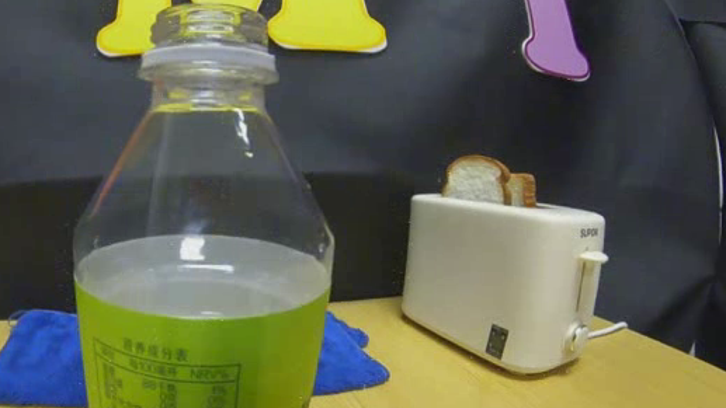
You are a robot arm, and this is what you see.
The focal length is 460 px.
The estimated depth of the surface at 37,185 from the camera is 38.9cm.
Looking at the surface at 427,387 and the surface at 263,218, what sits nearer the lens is the surface at 263,218.
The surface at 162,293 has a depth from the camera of 7.4cm.
